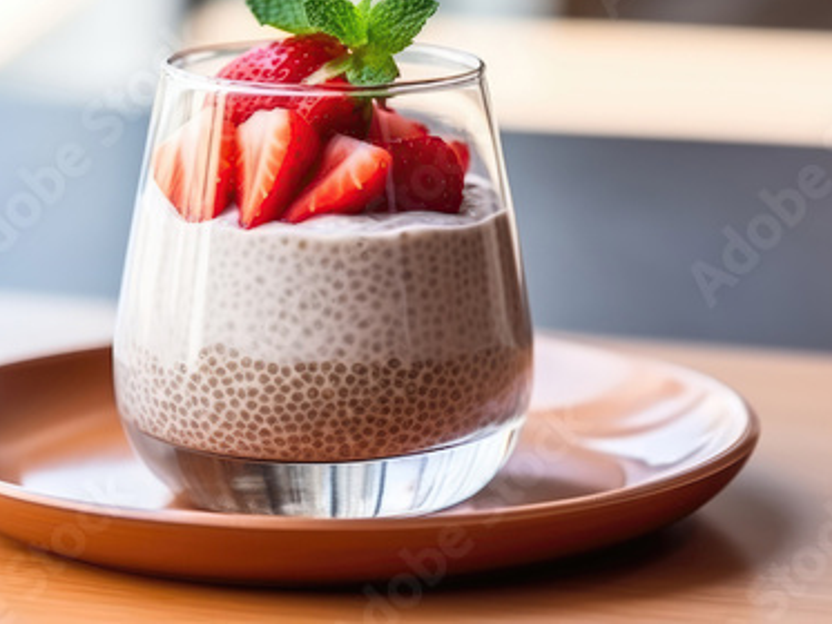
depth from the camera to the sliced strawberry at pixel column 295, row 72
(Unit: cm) 57.1 cm
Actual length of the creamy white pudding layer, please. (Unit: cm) 8.5 cm
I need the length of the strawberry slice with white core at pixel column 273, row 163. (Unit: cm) 2.6 cm
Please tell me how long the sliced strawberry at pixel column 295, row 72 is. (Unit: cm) 3.1 cm
